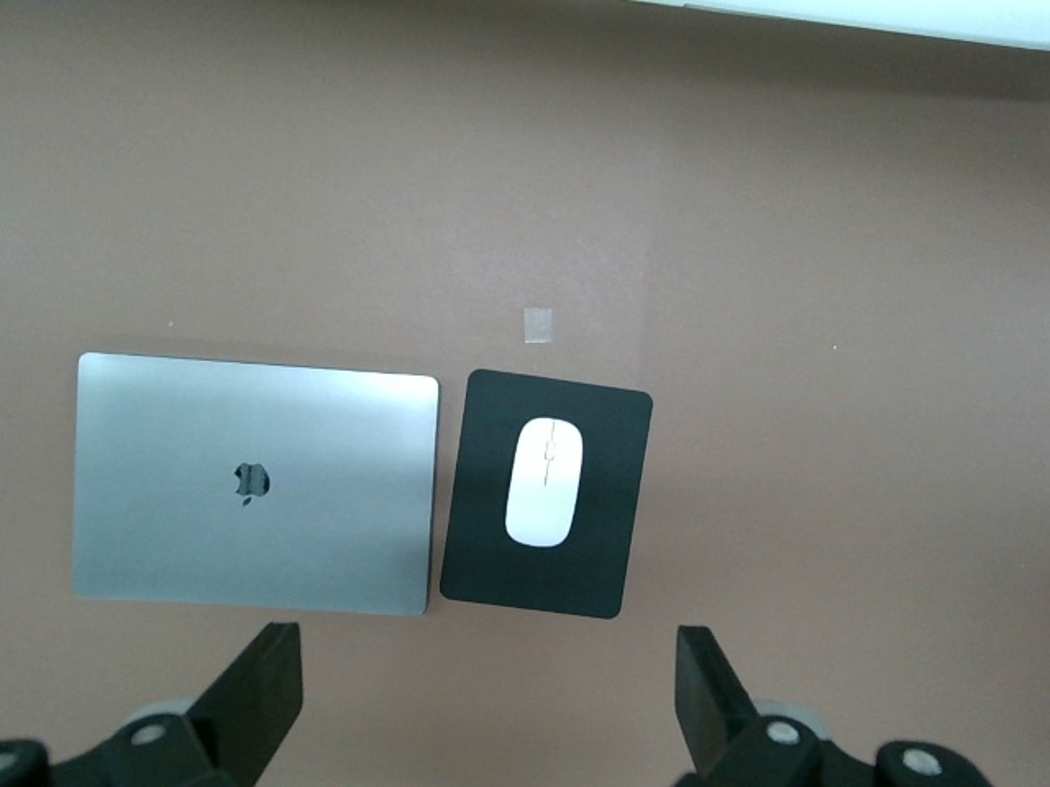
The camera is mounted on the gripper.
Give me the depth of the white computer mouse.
Approx. 563mm
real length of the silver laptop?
Approx. 302mm
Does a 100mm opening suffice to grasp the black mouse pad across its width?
No
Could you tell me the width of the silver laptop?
Approx. 208mm
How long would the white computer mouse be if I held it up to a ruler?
Approx. 115mm
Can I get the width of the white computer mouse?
Approx. 59mm
